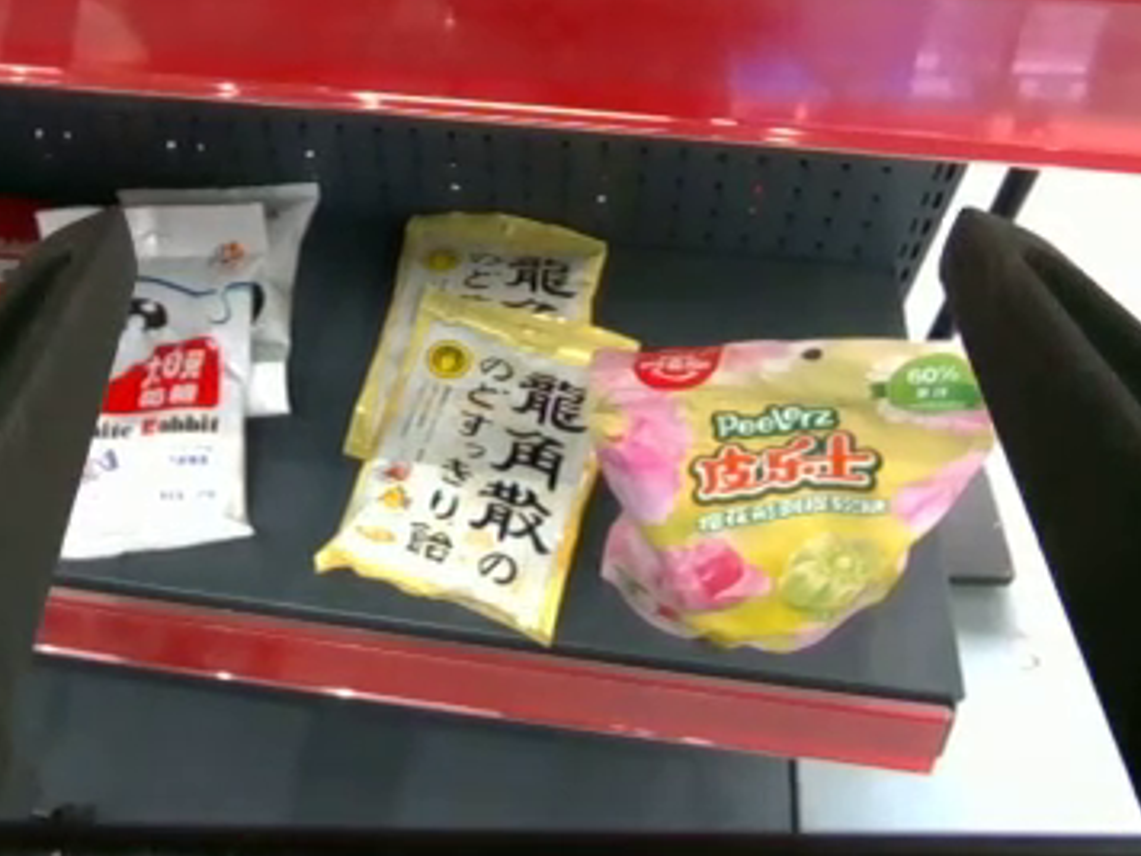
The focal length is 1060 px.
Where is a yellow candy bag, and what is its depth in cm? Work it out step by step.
Position in the image: (793, 453)
Endpoints: (620, 502), (959, 489)
Apparent size = sqrt((959 - 620)^2 + (502 - 489)^2) = 339 px
Physical size: about 14.8 cm
Depth = focal length * physical size / apparent size = 1060 * 14.8 / 339 = 46.3 cm
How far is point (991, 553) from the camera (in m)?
1.112
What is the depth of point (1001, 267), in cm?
11.1
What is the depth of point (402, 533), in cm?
56.5
